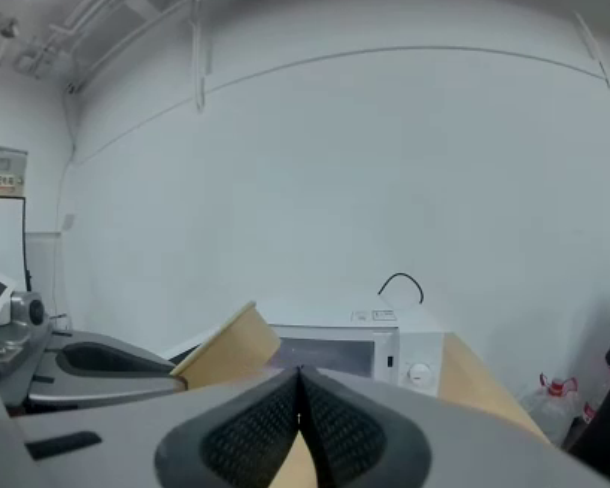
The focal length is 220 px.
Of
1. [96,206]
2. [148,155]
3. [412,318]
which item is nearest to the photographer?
[412,318]

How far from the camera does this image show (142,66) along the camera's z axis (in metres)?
1.236

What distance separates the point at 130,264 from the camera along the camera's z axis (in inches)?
49.77

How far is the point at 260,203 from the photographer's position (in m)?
1.024

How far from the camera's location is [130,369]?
0.131 metres

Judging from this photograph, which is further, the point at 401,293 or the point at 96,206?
the point at 96,206

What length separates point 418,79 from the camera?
2.736 ft

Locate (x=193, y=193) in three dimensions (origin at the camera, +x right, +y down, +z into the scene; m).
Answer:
(-0.593, -0.273, 1.115)

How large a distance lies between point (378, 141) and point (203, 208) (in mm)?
894

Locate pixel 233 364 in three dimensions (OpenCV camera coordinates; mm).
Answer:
(-56, 94, 158)

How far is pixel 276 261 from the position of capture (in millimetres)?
1013

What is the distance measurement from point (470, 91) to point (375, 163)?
1.926 feet

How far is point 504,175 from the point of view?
0.760 m

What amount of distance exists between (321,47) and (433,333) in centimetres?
129.4

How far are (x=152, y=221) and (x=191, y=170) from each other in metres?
0.403

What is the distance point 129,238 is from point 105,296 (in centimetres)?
58.7

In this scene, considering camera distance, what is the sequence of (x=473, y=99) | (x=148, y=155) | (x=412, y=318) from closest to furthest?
(x=412, y=318), (x=473, y=99), (x=148, y=155)

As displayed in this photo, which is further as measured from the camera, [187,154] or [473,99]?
[187,154]

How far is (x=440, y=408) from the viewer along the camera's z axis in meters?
0.063

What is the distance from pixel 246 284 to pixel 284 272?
202 mm

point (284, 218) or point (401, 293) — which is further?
point (284, 218)

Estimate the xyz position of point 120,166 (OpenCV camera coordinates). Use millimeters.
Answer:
(-1291, -555, 1279)

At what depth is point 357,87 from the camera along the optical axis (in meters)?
0.902
